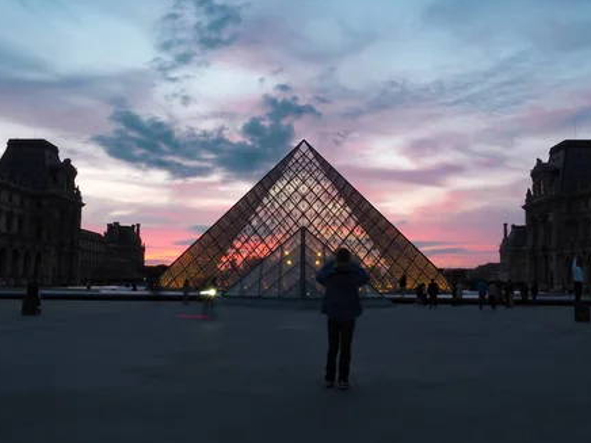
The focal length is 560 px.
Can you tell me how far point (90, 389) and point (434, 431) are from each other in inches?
111

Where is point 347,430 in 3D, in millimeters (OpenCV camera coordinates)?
(321, 1290, 3442)

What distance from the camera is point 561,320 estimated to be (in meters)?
14.8

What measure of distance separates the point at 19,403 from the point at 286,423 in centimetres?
202

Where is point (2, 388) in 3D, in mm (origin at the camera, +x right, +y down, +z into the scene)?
(-2433, 1382, 4583)

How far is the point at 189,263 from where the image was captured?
29.2m

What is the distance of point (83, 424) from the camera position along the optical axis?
348 centimetres

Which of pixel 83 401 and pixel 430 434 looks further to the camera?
pixel 83 401

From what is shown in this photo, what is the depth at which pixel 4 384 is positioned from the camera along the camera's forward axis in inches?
187

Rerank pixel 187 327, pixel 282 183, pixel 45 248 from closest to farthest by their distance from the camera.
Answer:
pixel 187 327, pixel 282 183, pixel 45 248

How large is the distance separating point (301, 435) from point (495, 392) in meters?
2.11

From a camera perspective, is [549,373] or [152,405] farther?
[549,373]

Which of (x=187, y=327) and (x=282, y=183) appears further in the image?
(x=282, y=183)

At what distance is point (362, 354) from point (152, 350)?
2751mm

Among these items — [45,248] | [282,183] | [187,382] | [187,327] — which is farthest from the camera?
[45,248]

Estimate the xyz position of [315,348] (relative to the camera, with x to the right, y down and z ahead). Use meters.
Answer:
(0.26, 1.73, 7.57)

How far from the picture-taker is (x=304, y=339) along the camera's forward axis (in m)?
8.73

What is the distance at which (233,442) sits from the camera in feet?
10.3

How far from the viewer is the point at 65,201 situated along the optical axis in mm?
66927

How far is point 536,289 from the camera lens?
3000 cm

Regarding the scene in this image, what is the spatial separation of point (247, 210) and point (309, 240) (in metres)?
9.37

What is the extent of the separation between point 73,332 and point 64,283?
202ft

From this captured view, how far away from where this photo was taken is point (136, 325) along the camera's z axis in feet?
37.1
